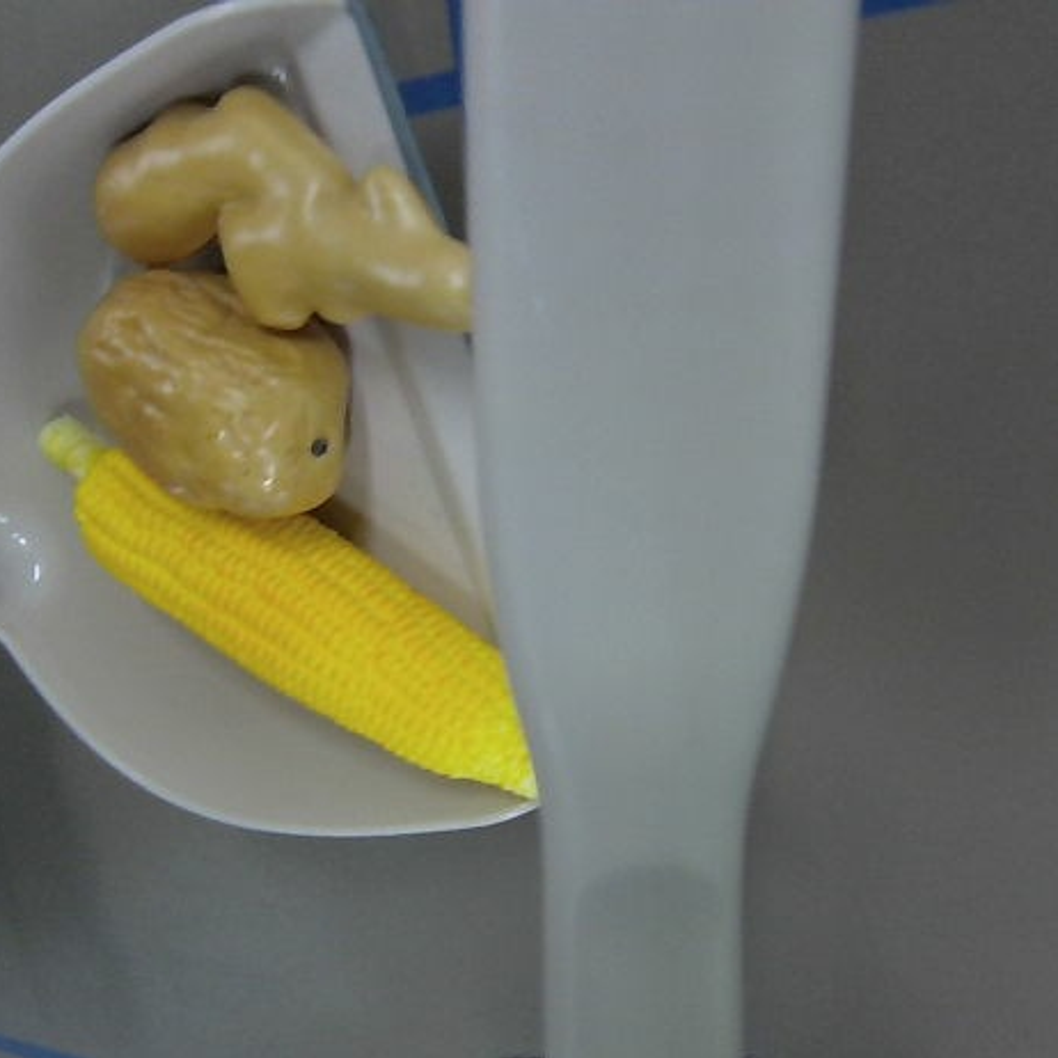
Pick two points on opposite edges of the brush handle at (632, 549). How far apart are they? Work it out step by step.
Physical span ~ 3.2 cm
Endpoints: (491, 549), (804, 549)
Span in the image = 804 - 491 = 313 px
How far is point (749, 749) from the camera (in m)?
0.112
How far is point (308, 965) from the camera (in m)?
0.432
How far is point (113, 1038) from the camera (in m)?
0.499
